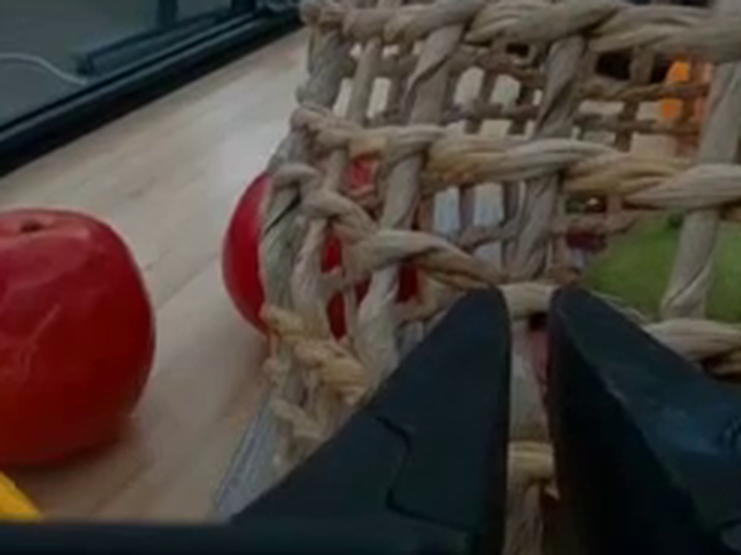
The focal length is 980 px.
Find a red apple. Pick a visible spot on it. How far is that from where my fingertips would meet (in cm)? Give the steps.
Where the fingertips would meet: at (545, 340), depth ≈ 11.0 cm
Red apple: at (22, 325), depth ≈ 28.3 cm
Forward = object depth - fingertip depth = 28.3 - 11.0 = 17.3 cm
Right of the fingertips ≈ -13.7 cm
Down from the fingertips ≈ 2.6 cm
Total distance = √(forward² + right² + down²) = √(17.3² + (-13.7)² + 2.6²) = 22.2 cm
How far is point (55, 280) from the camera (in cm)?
29.1
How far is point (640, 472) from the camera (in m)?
0.07
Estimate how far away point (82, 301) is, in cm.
29.3
